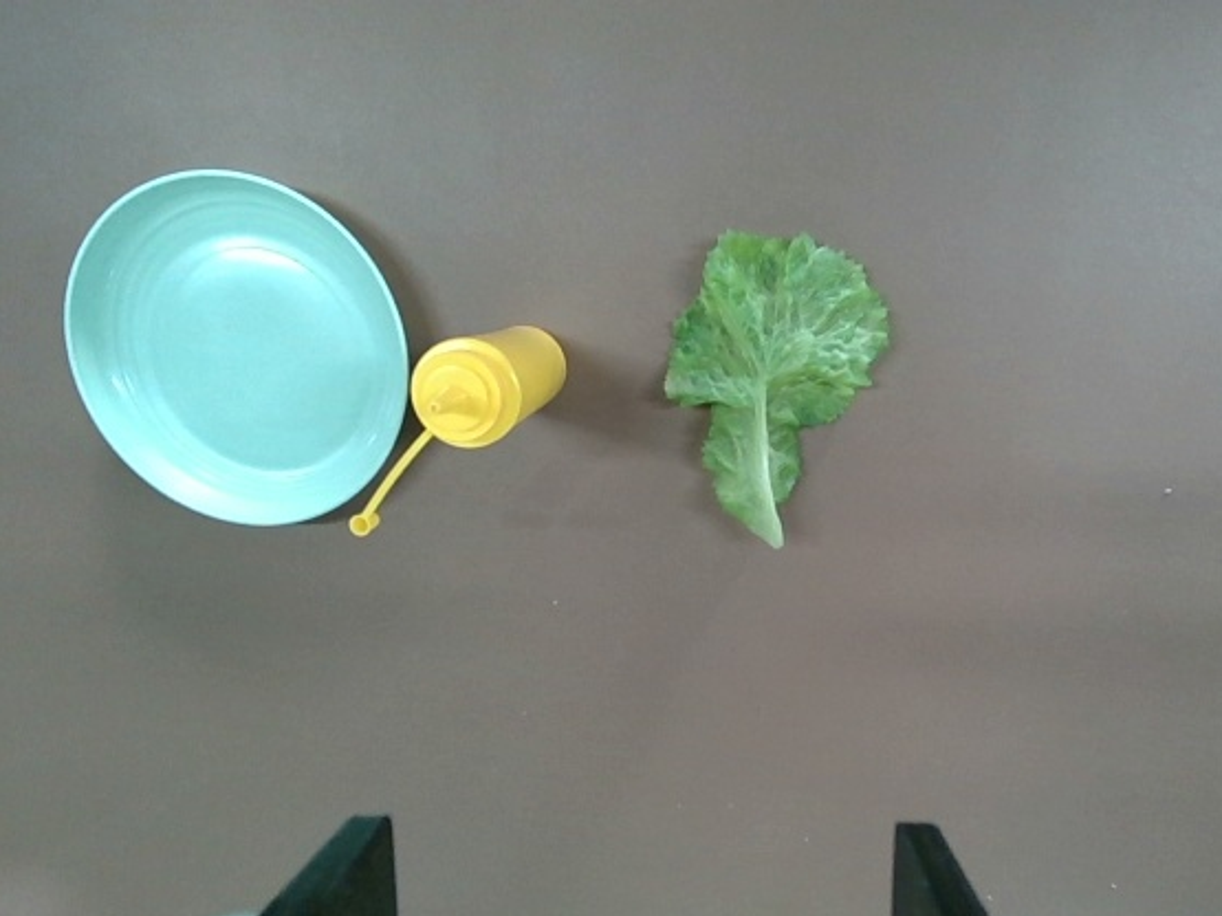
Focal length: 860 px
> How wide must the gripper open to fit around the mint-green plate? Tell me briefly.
About 0.194 m across.
